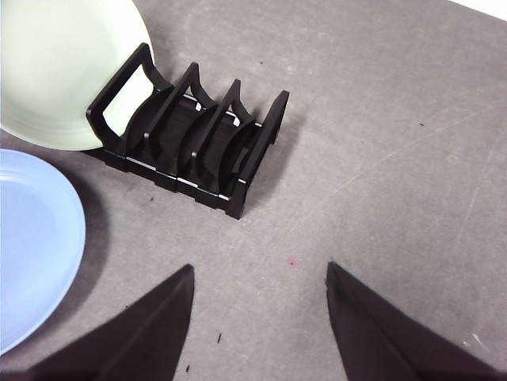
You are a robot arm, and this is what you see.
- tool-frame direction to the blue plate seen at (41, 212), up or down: down
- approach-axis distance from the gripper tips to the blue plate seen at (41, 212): 8.4 in
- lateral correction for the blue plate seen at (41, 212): left
